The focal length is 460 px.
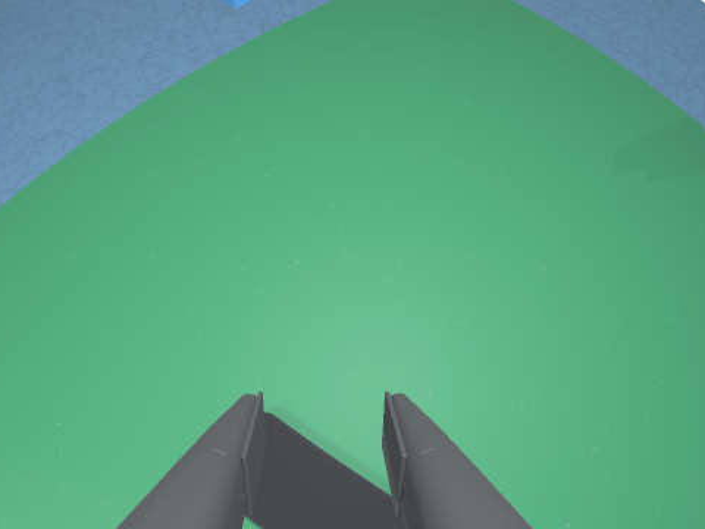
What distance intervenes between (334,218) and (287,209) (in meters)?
0.044

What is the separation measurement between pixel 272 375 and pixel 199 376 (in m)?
0.059

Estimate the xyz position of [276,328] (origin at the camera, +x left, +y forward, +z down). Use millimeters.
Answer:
(60, 361, 51)

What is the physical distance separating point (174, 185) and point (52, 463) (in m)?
0.286

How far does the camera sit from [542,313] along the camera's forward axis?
0.371m

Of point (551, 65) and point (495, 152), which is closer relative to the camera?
point (495, 152)

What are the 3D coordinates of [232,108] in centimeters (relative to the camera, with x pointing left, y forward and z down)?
(13.2, 48.3, -17.6)

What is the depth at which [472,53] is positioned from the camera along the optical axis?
0.541 m

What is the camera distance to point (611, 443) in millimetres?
317

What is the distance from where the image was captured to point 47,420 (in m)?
0.312

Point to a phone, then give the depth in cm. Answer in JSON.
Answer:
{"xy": [315, 488], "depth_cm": 29.5}

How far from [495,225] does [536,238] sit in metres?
0.042

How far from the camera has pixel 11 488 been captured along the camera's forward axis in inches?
11.01

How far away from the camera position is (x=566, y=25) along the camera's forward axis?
218.3cm

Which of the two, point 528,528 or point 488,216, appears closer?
point 528,528

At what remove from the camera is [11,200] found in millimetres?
423

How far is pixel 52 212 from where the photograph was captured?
1.359 feet

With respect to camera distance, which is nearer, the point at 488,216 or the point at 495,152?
the point at 488,216
